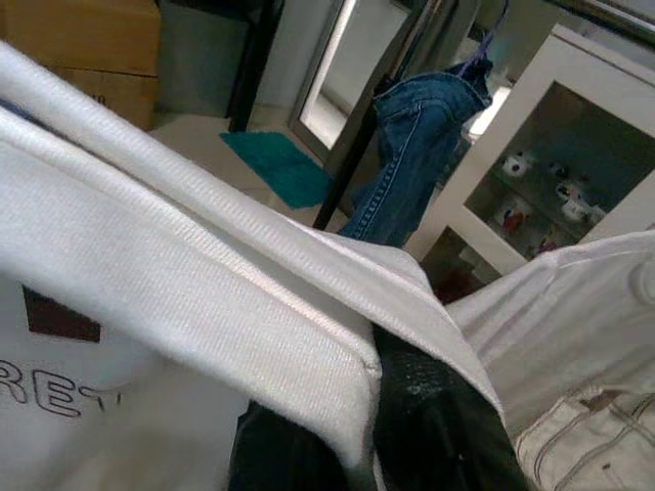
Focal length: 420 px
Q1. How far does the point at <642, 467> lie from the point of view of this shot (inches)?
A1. 17.5 inches, roughly.

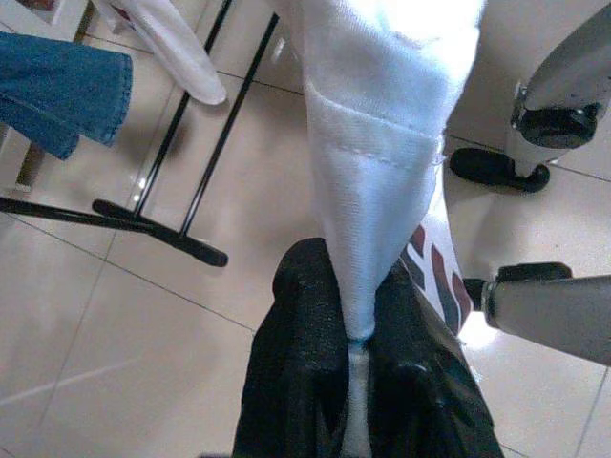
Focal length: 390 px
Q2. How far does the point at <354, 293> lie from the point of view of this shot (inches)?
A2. 2.5 inches, roughly.

